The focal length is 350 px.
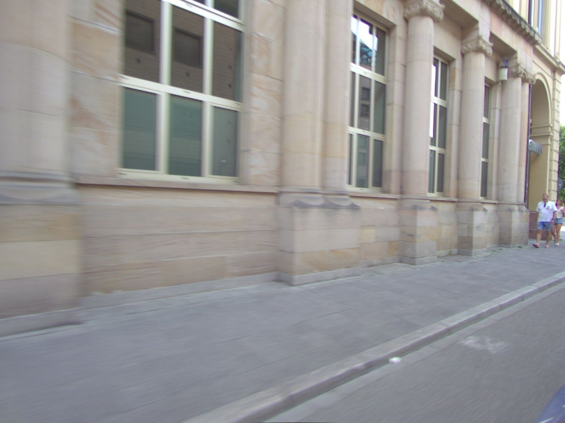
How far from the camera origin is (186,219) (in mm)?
4961

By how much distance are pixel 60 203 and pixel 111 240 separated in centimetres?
82

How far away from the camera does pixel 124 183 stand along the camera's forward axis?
449cm

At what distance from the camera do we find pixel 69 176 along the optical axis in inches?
157

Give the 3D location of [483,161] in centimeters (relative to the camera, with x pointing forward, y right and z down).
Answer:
(983, 578, -139)

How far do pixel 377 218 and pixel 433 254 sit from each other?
71.7 inches

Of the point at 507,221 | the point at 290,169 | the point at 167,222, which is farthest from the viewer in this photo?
the point at 507,221

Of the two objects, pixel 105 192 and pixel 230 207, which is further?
pixel 230 207

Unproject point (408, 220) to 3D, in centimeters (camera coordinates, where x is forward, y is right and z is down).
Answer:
(794, 289, 19)

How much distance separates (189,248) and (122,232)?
893mm

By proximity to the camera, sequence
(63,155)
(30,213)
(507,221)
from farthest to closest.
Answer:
(507,221)
(63,155)
(30,213)

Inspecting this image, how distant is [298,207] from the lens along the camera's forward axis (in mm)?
5589

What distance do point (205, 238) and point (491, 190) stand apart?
10.4 m

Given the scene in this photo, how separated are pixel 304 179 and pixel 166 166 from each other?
7.10 feet

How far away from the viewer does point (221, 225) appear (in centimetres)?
525

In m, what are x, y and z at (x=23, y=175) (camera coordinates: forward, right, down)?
(3.51, -2.52, -0.34)

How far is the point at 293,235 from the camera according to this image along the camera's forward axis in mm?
5633

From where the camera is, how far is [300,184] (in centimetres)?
583

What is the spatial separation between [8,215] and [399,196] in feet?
23.3

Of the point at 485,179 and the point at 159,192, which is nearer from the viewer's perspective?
the point at 159,192

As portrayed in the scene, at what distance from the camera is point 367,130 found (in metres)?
7.77

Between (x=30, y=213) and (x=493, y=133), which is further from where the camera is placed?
(x=493, y=133)

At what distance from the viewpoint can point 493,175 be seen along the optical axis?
11.5 meters
